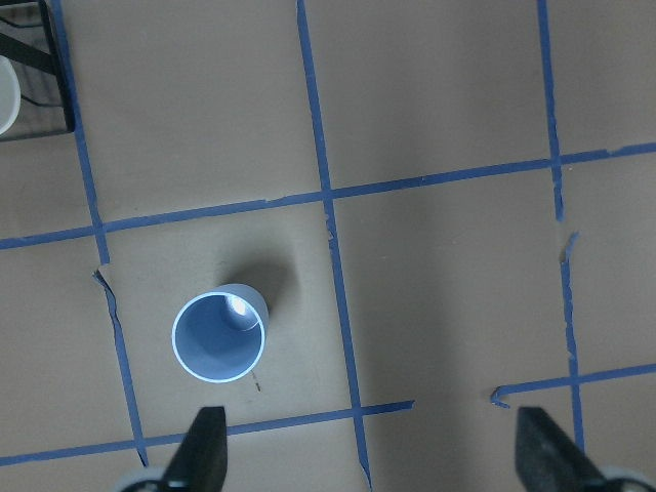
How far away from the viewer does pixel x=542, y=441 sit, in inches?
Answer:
Pixel x=542, y=441 sits about 5.0 inches away.
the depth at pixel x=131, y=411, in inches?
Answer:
Roughly 20.4 inches from the viewpoint.
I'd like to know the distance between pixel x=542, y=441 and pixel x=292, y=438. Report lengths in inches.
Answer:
Best guess: 17.3 inches.
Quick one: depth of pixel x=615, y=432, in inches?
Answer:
It's about 20.8 inches away.
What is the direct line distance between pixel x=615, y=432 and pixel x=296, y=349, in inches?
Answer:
approx 14.5 inches
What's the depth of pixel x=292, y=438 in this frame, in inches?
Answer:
Close to 20.6 inches.
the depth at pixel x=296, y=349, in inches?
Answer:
Somewhere near 20.2 inches.
